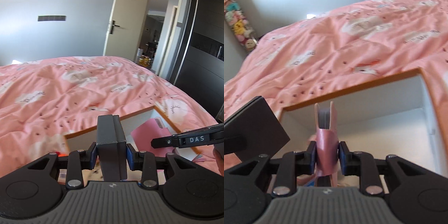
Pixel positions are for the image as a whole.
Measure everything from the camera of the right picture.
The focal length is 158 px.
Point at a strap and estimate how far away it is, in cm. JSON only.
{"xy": [326, 132], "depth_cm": 12.6}
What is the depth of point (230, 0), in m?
1.49
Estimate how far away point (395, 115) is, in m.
0.33
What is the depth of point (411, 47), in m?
0.48
